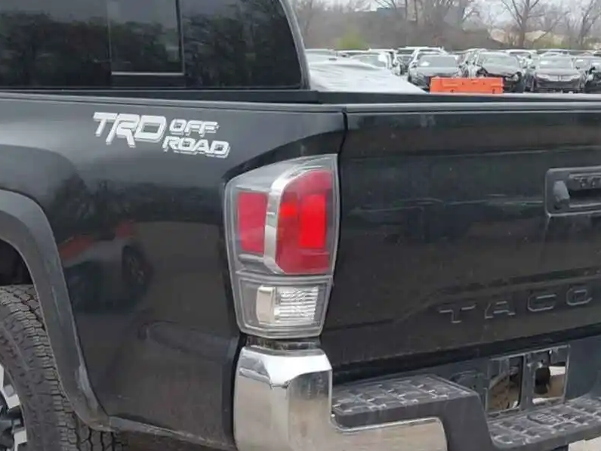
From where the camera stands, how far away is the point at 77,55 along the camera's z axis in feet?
14.1

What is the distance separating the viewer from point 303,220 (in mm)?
2731

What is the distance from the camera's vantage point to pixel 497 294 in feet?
10.6

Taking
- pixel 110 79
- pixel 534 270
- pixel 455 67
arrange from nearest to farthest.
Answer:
1. pixel 534 270
2. pixel 110 79
3. pixel 455 67

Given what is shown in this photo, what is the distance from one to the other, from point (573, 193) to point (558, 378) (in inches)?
24.7

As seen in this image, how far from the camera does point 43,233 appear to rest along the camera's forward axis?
3.25m

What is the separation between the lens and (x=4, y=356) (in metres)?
3.42

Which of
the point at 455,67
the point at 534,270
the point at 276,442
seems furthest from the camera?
the point at 455,67

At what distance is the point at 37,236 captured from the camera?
10.7ft

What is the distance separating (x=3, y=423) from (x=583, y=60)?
157ft

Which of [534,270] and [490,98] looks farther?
[490,98]

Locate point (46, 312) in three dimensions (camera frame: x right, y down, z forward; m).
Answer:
(-0.74, 0.25, 3.26)

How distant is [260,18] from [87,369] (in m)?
2.31

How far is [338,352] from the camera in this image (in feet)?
9.60

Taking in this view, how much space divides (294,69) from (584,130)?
201cm

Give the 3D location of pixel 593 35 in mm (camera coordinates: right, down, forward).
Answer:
(20100, -13044, 84348)

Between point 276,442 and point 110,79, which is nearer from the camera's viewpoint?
point 276,442

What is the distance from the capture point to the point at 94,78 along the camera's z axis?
435cm

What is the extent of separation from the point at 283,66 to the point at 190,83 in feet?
1.81

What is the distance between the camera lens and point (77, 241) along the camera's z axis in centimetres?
317

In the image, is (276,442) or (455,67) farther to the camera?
(455,67)

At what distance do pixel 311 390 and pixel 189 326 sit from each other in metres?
0.39

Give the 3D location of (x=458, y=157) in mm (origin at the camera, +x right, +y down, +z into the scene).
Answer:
(400, -172, 3043)
